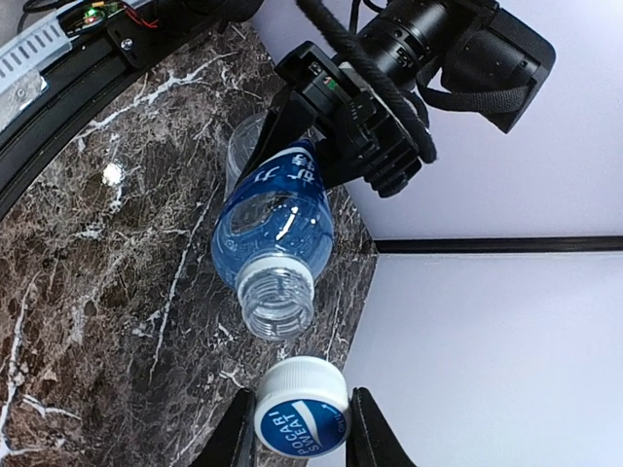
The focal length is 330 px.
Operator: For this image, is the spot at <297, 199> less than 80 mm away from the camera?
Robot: Nope.
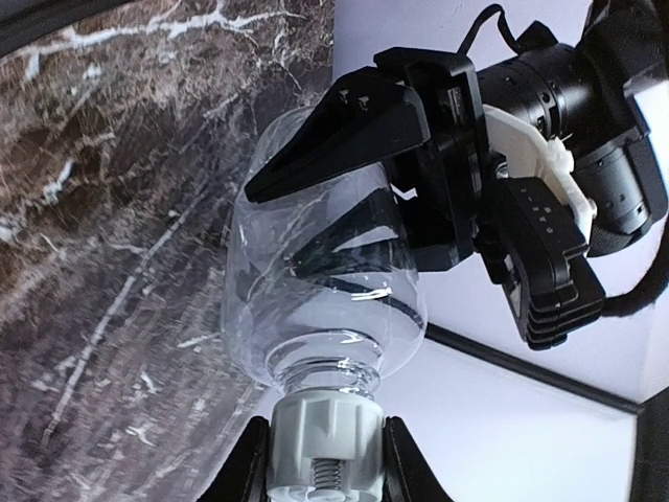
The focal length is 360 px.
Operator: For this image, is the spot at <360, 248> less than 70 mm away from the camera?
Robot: Nope.
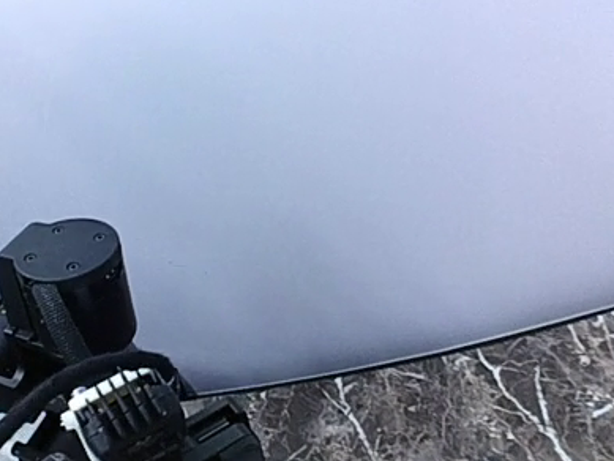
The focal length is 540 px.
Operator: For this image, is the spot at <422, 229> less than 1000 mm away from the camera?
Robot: Yep.
